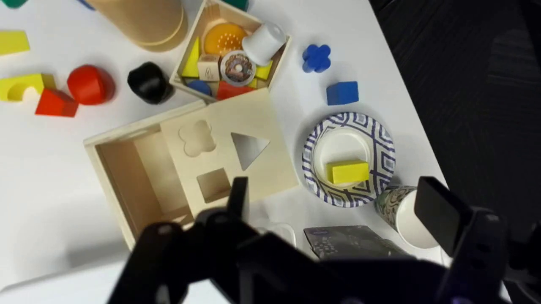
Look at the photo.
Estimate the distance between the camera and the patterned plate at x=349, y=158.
51.2 cm
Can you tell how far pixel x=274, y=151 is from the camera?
37.3 cm
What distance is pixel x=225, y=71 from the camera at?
44.5 cm
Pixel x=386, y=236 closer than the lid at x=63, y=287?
no
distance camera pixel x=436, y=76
132.6 cm
